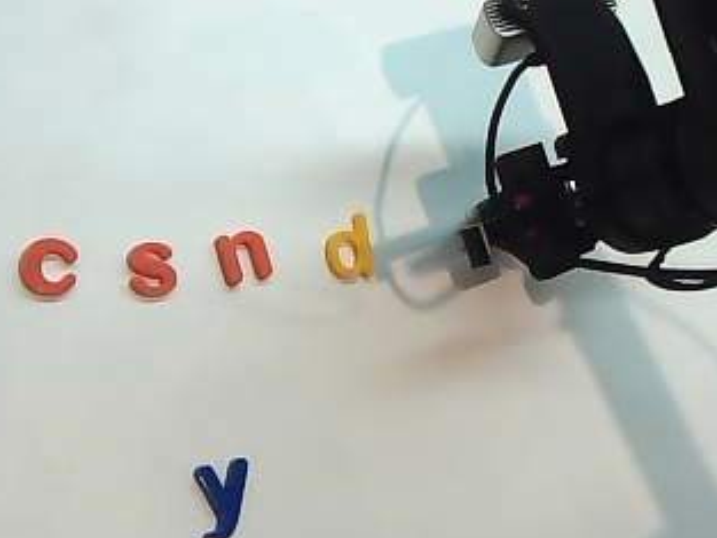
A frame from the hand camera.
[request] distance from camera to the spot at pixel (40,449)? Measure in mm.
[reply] approx. 427 mm
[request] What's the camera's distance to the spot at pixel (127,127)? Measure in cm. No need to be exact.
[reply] approx. 47 cm
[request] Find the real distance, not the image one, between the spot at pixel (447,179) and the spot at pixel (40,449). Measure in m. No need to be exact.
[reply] approx. 0.24 m
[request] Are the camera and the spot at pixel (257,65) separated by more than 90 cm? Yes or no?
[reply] no
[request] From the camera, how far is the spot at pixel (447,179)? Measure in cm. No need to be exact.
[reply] approx. 55 cm
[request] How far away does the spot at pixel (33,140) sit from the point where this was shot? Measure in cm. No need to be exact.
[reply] approx. 45 cm
